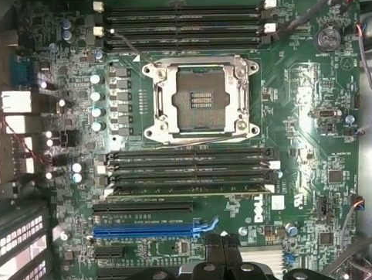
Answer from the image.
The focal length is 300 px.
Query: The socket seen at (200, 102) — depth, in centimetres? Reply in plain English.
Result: About 27.1 cm from the camera.
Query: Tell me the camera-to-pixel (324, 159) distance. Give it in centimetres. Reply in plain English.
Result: Looks like 27.1 cm.
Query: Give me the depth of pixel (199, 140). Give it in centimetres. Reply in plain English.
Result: That's 27.5 cm.
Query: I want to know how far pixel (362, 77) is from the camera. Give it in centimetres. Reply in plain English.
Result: It's roughly 26.9 cm from the lens.
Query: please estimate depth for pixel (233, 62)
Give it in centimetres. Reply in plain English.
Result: Estimated at 26.8 cm.
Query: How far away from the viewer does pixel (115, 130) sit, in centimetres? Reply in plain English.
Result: Around 27.8 cm.
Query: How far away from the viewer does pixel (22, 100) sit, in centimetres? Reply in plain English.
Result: I'd estimate 25.2 cm.
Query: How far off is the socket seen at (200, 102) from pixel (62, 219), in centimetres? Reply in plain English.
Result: They're about 16.8 cm apart.
